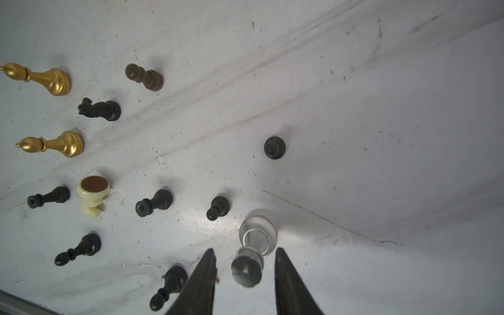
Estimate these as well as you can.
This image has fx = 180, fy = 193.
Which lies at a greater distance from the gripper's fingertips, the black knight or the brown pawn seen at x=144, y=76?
the black knight

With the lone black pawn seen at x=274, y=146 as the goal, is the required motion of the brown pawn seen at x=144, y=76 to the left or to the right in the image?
right

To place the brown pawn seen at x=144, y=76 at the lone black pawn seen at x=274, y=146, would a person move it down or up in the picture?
down

